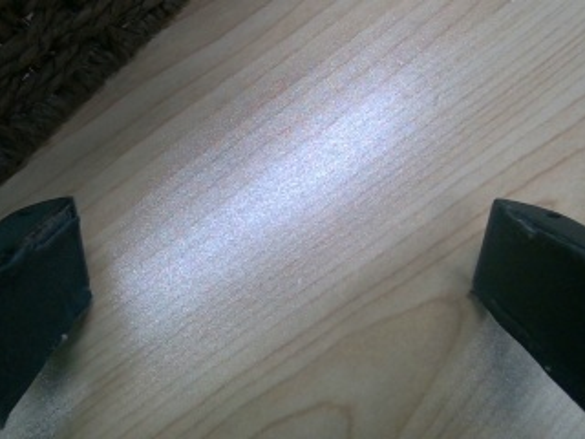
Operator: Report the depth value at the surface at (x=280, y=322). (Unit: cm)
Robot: 9.3cm.
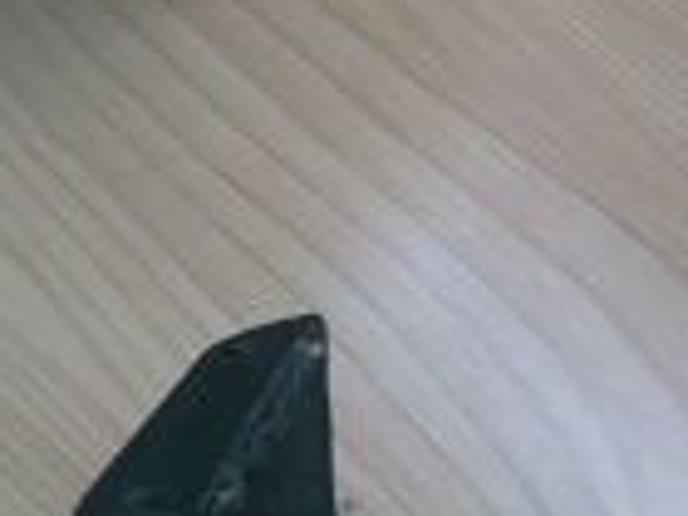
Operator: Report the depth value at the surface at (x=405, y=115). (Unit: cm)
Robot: 20.4cm.
